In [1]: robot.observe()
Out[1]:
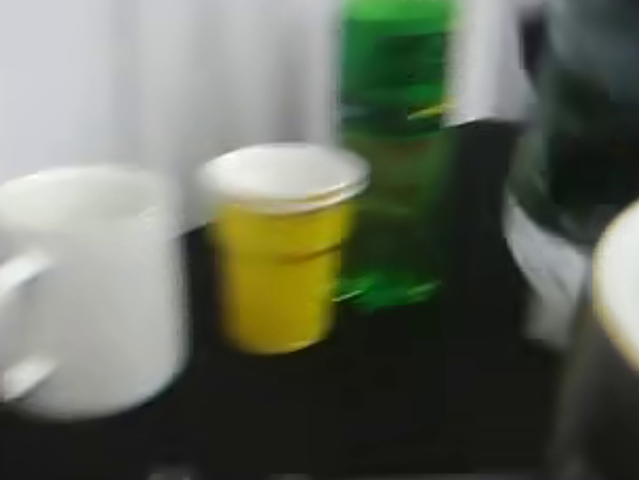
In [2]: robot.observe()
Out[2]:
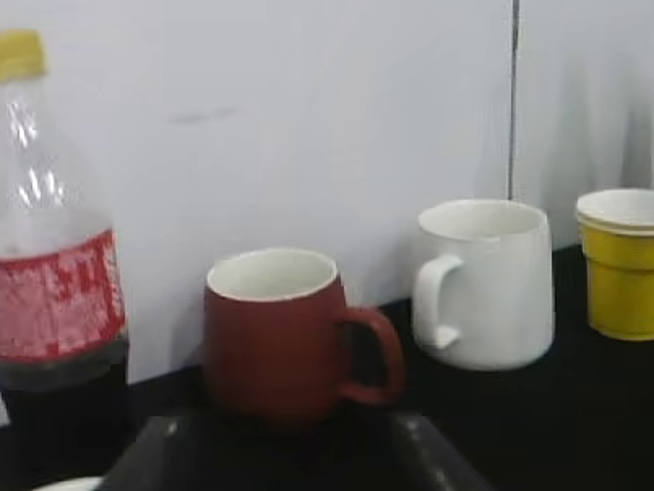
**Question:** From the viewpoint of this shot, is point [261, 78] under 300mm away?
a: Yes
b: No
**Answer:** b

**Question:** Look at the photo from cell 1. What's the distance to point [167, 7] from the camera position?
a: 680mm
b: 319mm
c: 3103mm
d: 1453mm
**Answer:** a

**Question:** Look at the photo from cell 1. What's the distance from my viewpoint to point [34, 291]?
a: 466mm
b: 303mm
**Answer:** a

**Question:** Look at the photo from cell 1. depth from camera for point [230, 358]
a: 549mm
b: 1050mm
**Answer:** a

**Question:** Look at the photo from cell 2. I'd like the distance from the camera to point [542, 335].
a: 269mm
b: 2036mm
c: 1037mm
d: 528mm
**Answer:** d

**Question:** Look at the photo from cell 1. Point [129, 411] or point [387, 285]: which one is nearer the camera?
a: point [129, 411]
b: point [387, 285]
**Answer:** a

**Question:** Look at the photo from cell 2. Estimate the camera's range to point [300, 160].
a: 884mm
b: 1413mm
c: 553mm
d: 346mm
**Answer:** c

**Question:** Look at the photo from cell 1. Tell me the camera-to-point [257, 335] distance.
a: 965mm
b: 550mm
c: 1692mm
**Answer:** b

